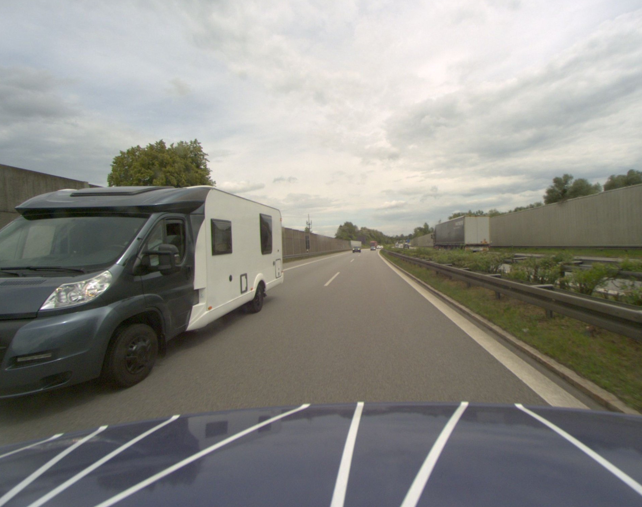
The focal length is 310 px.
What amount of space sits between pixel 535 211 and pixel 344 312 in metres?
30.7

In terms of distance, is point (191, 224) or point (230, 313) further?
point (230, 313)

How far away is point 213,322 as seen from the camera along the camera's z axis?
5.33m

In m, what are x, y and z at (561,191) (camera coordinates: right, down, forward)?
(56.74, -14.66, 64.94)

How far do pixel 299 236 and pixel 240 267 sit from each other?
137ft

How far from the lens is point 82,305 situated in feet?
11.8

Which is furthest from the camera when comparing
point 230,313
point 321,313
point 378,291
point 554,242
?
point 554,242

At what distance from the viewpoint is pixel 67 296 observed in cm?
360

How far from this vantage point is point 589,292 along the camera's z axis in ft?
21.9

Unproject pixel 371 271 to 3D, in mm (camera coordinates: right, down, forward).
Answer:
(3205, 1106, 18373)

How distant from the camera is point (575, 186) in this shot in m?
62.7

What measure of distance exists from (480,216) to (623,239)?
34.8 feet

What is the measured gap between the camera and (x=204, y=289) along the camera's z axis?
5172mm

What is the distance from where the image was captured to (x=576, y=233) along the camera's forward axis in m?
22.8

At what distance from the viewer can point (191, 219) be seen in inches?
194

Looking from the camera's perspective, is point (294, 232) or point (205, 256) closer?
point (205, 256)

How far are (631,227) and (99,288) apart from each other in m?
26.7

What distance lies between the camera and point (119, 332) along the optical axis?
364 centimetres

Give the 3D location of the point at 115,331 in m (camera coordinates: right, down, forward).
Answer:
(-2.12, 0.83, 3.59)

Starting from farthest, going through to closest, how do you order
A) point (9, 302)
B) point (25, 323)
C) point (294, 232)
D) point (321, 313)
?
1. point (294, 232)
2. point (321, 313)
3. point (9, 302)
4. point (25, 323)

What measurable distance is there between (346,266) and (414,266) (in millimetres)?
6994

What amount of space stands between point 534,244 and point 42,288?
36.1 meters

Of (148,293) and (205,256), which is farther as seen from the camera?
(205,256)
